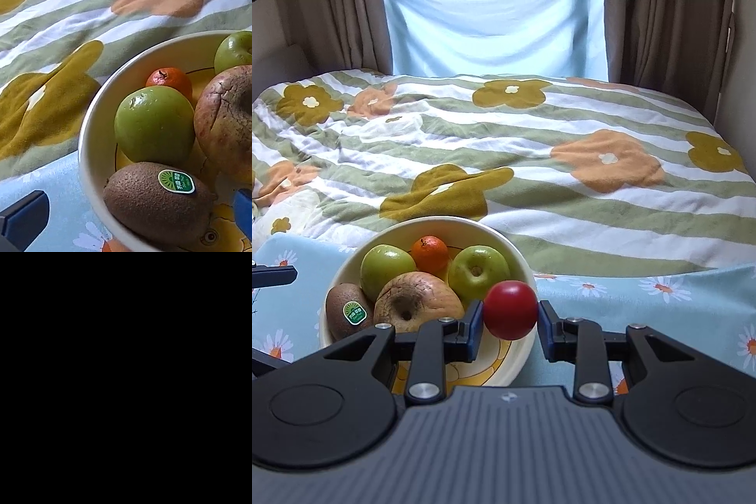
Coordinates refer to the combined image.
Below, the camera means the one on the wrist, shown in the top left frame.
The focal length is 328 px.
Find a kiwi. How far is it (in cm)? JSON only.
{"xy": [159, 202], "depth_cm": 16.9}
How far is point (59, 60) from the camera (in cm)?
64.2
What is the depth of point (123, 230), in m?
0.173
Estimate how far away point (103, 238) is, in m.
0.208
